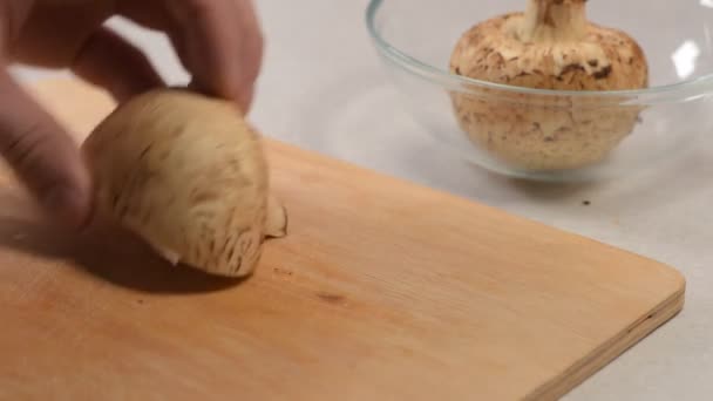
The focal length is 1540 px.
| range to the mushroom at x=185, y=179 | 52 cm |
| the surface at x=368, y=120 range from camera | 69 cm |
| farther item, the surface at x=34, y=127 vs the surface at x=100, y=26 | The surface at x=100, y=26 |
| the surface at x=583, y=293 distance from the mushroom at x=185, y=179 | 14 cm |
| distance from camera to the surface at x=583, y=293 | 52 cm |
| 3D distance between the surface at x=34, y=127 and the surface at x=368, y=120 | 23 cm |
